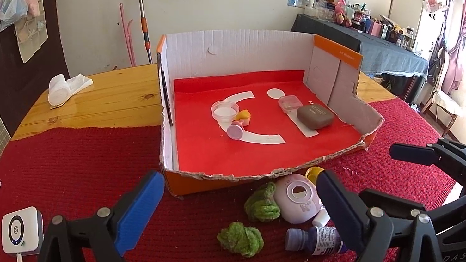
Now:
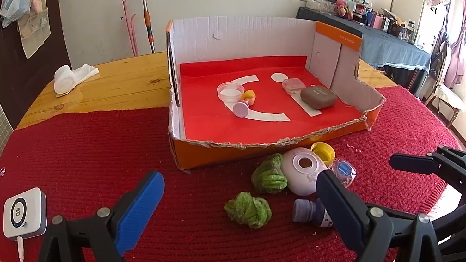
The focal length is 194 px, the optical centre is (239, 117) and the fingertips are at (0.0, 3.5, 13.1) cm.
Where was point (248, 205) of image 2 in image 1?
[240, 237]
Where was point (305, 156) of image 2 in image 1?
[299, 184]
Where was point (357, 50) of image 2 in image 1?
[357, 67]
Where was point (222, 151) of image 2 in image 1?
[214, 183]
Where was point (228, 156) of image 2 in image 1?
[221, 186]
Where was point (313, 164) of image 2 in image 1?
[307, 192]
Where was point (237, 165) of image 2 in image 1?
[230, 192]
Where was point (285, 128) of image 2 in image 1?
[280, 152]
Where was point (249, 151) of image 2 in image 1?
[242, 182]
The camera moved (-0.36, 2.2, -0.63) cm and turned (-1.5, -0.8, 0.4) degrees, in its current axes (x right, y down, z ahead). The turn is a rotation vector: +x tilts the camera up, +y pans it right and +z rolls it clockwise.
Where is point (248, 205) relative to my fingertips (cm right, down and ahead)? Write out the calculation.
In image 1: (240, 237)
Lens distortion: too large to triangulate
Depth ≈ 14.3 cm
Right of the camera ≈ 0.7 cm
Down from the camera ≈ 7.0 cm
From the fingertips = (right, down, depth) − fingertips = (0.7, 7.0, 14.3) − (0.0, 3.5, 13.1) = (0.7, 3.5, 1.2) cm
If I closed now, would that point be between the fingertips? no
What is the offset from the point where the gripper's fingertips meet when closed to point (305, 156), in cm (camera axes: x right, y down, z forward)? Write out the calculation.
In image 1: (299, 184)
Lens distortion: too large to triangulate
Depth ≈ 18.2 cm
Right of the camera ≈ 6.6 cm
Down from the camera ≈ 3.8 cm
From the fingertips = (right, down, depth) − fingertips = (6.6, 3.8, 18.2) − (0.0, 3.5, 13.1) = (6.6, 0.3, 5.1) cm
If I closed now, would that point be between the fingertips? no
